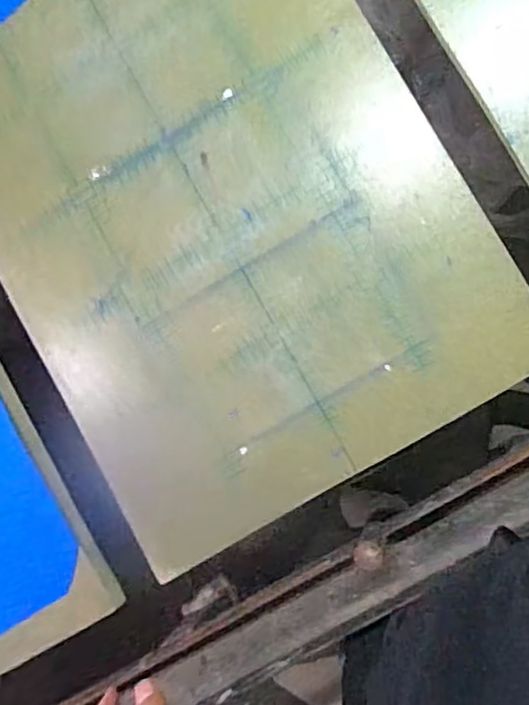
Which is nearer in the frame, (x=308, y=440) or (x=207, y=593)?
(x=308, y=440)

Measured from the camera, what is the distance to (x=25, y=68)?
0.661 m

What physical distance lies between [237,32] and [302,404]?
1.198 feet

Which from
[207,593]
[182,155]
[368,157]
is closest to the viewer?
[368,157]

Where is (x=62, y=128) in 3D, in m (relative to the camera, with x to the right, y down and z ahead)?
(-0.196, -0.231, 0.653)

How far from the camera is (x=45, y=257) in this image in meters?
0.659

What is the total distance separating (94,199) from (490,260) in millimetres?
398

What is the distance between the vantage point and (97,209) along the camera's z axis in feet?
2.119

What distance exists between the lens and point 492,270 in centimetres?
53.0

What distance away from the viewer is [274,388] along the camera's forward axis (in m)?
0.599

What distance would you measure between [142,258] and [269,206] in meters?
0.138

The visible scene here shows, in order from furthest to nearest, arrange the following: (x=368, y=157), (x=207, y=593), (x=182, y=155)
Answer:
1. (x=207, y=593)
2. (x=182, y=155)
3. (x=368, y=157)

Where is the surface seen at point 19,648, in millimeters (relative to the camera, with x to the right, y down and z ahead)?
(-250, 316, 766)

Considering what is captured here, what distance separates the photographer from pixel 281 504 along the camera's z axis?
60.2cm

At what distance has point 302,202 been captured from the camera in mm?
581

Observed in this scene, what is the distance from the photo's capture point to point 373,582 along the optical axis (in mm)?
589

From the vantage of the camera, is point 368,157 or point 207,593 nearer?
point 368,157

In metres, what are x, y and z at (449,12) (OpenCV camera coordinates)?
(0.172, -0.319, 0.514)

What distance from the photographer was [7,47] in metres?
0.667

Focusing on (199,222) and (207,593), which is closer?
(199,222)

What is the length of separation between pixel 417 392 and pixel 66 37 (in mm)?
500

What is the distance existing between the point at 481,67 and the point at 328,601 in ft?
1.724

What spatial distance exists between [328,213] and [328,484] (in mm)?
260
